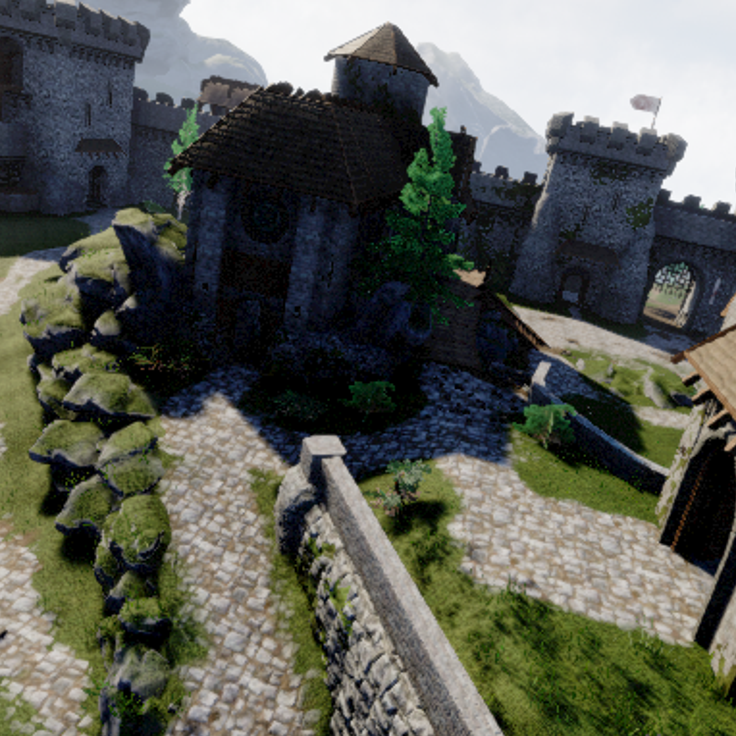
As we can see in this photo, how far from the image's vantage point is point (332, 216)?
74.3 feet

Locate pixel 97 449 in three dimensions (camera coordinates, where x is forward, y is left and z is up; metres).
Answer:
(19.34, 7.94, -2.33)

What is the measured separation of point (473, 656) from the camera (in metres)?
12.4

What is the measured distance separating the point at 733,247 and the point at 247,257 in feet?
167

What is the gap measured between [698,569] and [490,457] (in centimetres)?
620

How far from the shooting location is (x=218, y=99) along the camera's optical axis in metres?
63.0

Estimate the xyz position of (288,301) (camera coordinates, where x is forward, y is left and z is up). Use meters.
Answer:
(24.01, 3.00, 2.66)

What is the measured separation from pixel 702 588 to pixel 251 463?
13.2 m

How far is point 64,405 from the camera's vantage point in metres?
21.6

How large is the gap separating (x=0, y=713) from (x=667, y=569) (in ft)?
49.6

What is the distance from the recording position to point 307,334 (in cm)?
2430

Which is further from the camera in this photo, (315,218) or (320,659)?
(315,218)

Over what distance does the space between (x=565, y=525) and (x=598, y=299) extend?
45.9 meters

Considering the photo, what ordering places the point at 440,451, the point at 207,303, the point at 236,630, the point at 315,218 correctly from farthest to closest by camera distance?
the point at 207,303
the point at 315,218
the point at 440,451
the point at 236,630

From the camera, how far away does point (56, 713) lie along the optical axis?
1441 centimetres

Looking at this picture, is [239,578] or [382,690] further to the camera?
[239,578]

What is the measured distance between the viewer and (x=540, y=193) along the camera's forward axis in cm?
5778

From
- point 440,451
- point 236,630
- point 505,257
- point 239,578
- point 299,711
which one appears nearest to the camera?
point 299,711

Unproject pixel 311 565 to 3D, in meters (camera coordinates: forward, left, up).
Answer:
(16.31, 1.36, -4.93)

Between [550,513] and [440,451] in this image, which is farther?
[440,451]

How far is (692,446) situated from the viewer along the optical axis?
1553 centimetres

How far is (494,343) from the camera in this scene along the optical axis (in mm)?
29616

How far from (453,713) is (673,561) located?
7.66 m
